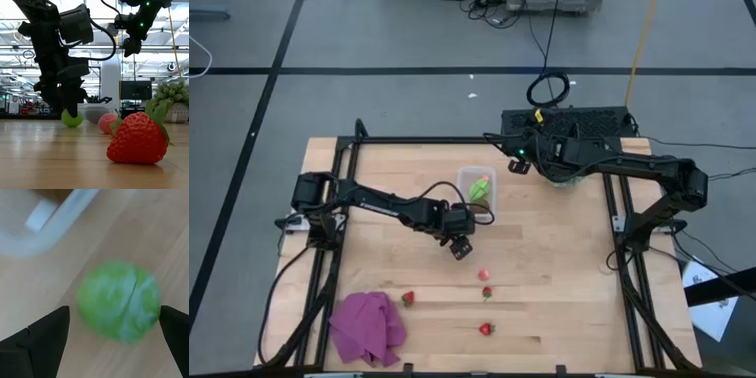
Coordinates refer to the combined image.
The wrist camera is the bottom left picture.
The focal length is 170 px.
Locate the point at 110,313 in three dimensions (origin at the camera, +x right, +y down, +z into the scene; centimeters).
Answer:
(0.9, 1.7, 9.6)

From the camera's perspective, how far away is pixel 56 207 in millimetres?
128

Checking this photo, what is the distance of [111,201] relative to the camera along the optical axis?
0.422ft

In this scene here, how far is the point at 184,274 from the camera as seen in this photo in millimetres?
128

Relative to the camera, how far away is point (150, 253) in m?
0.128

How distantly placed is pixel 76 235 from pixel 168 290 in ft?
0.266

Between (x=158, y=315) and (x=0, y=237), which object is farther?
(x=158, y=315)

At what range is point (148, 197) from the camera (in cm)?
12.8

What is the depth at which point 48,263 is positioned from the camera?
12.8cm

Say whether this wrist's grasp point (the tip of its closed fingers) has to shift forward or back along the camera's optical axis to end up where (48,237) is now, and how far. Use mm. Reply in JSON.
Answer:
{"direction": "back", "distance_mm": 33}

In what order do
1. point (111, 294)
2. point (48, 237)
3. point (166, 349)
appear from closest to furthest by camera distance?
1. point (48, 237)
2. point (111, 294)
3. point (166, 349)

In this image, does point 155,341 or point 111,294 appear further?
point 155,341

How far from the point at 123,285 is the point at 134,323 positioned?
23 millimetres

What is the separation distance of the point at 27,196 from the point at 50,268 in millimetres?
57

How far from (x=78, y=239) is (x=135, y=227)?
44 millimetres

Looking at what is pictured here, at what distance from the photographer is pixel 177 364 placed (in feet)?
0.280

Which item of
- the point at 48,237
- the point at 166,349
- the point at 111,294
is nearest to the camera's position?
the point at 48,237

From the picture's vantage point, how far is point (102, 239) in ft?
0.421

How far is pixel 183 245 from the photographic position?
128 millimetres

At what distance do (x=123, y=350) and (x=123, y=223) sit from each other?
0.097 metres

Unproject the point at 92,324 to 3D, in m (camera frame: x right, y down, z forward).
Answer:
(-0.001, 0.025, 0.101)

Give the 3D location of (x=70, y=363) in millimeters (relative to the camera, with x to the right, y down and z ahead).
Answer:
(-18, 60, 128)

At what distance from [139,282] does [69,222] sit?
0.052 m

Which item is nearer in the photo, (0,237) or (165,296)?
(0,237)

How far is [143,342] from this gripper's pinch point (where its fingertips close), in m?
0.039

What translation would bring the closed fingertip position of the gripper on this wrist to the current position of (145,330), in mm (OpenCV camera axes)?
(16, 8, -10)

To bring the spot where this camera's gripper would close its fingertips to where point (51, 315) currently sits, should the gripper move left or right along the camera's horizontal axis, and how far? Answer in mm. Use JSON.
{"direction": "left", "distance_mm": 36}
